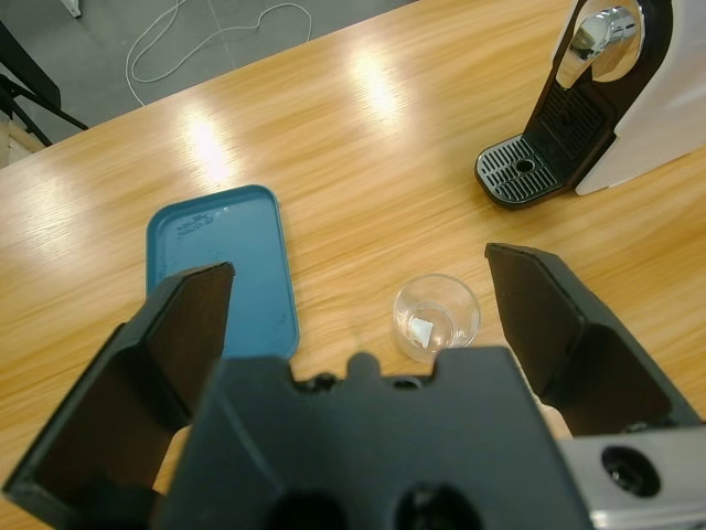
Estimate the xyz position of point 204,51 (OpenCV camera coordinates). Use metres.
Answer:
(-0.788, -1.189, 1.643)

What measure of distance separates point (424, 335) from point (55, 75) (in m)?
2.514

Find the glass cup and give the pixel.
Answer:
(438, 316)

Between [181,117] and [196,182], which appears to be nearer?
[196,182]

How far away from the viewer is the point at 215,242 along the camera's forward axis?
0.411 meters

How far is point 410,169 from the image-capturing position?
42.0 centimetres

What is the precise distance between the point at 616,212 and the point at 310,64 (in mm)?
466

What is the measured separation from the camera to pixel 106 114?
1566 mm

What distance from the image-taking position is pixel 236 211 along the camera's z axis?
42.3 cm

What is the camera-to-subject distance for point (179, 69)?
1.619 m

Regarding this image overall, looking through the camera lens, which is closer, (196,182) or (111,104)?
(196,182)

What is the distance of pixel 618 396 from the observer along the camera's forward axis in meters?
0.069

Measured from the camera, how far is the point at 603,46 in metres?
0.233

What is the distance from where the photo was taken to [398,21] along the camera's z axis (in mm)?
511

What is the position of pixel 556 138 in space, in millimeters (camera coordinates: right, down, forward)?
(208, -156, 345)

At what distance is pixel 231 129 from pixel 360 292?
1.028 ft

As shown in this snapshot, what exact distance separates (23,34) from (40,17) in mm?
164

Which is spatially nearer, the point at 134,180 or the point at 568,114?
the point at 568,114
